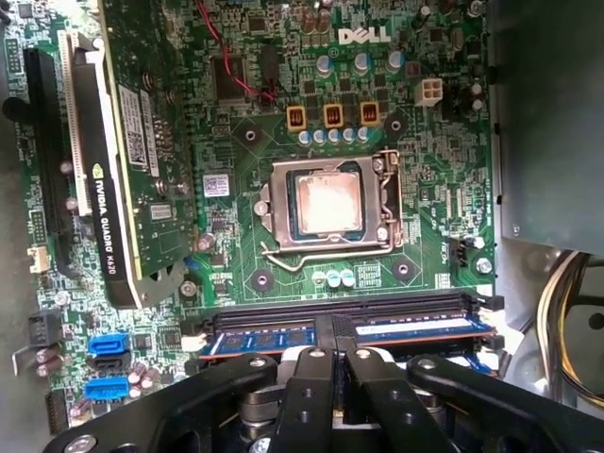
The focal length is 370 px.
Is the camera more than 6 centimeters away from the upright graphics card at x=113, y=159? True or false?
true
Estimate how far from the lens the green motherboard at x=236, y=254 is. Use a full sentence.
The green motherboard at x=236, y=254 is at a depth of 19.6 centimeters.
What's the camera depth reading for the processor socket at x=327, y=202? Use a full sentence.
The camera sees the processor socket at x=327, y=202 at a depth of 18.9 centimeters.
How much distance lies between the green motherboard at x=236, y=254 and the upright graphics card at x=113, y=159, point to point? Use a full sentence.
The direct distance between the green motherboard at x=236, y=254 and the upright graphics card at x=113, y=159 works out to 8.7 centimeters.
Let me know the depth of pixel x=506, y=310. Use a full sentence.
The distance from the camera to pixel x=506, y=310 is 21.0 centimeters.
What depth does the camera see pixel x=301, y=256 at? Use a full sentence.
The camera is separated from pixel x=301, y=256 by 19.6 centimeters.
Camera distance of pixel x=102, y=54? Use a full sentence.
The image puts pixel x=102, y=54 at a depth of 11.8 centimeters.
